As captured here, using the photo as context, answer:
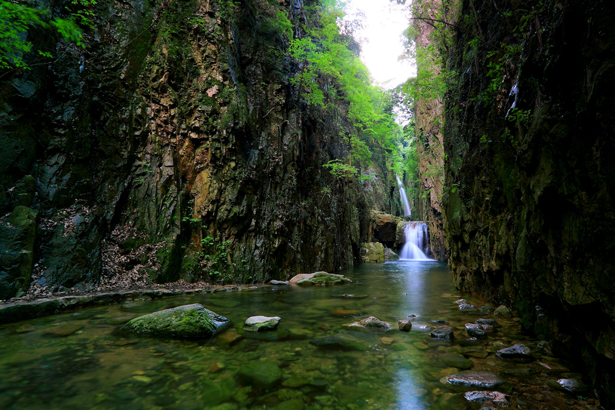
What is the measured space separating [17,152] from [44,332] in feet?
14.5

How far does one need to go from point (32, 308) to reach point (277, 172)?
8.17 meters

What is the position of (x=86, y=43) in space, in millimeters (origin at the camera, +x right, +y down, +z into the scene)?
(-6319, -4617, 7969)

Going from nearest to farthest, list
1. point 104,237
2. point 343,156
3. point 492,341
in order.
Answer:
1. point 492,341
2. point 104,237
3. point 343,156

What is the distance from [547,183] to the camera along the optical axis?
2.74 meters

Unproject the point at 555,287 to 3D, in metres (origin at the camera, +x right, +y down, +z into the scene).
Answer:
(2.50, 0.83, 2.80)

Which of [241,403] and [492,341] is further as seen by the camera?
[492,341]

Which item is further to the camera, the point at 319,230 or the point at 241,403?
the point at 319,230

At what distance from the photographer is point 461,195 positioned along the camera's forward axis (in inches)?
292

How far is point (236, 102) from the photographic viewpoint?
392 inches

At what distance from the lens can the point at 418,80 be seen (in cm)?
889

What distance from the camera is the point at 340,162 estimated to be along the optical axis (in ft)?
57.5

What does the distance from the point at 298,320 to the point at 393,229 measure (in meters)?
22.4

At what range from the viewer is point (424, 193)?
23031mm

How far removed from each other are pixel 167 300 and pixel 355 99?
15.6 meters

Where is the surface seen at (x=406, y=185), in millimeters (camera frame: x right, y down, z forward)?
(12621, -2478, 35344)

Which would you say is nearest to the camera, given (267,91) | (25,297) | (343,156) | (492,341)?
(492,341)

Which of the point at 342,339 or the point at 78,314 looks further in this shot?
the point at 78,314

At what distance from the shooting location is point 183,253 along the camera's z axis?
859 centimetres

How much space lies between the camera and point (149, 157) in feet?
28.4

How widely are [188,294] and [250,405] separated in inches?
228

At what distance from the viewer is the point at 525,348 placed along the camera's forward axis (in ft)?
10.5

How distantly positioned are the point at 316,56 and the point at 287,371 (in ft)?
43.8
